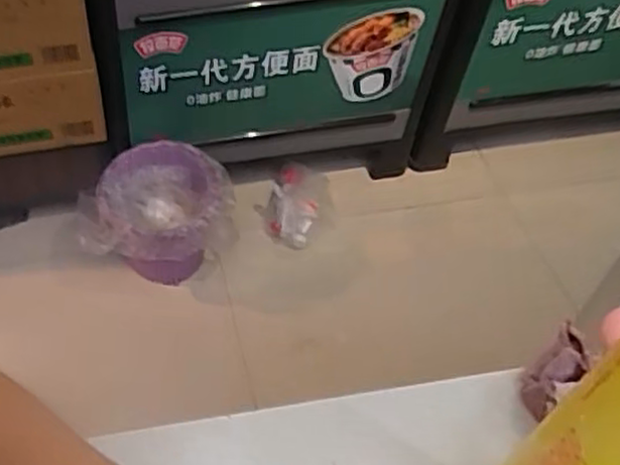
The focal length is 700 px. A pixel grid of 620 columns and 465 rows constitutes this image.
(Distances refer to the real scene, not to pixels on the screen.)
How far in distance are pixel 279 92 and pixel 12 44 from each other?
60.7 cm

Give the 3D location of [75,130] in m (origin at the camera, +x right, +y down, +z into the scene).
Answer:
(-0.531, -0.233, 1.522)

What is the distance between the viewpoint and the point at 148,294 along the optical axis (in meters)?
1.699

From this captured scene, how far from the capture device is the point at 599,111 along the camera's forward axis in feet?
6.112

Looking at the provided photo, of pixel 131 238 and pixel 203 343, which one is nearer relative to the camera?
pixel 131 238

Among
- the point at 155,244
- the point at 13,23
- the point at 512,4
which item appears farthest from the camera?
the point at 512,4

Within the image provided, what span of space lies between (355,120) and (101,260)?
0.722 m

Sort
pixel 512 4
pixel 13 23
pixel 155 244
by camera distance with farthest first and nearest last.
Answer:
pixel 512 4
pixel 155 244
pixel 13 23

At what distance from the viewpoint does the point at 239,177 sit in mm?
1830

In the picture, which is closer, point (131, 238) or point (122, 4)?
point (122, 4)

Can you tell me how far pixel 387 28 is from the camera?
157.5 cm

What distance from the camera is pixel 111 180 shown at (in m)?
1.625

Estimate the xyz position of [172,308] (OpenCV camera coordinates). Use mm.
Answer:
(-332, 184, 1676)

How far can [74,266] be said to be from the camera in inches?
69.04

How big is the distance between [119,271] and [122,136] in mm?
344

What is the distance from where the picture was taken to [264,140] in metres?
1.714

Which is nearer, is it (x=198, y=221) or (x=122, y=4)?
(x=122, y=4)

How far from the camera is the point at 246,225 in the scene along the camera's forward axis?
1830 mm

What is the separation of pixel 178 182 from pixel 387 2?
1.954 ft

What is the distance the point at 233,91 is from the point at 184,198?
272 millimetres

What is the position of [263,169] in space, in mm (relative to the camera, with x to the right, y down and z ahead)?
(-123, -162, 1818)

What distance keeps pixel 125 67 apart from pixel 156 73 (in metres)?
0.071

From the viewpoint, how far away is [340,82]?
1659 millimetres
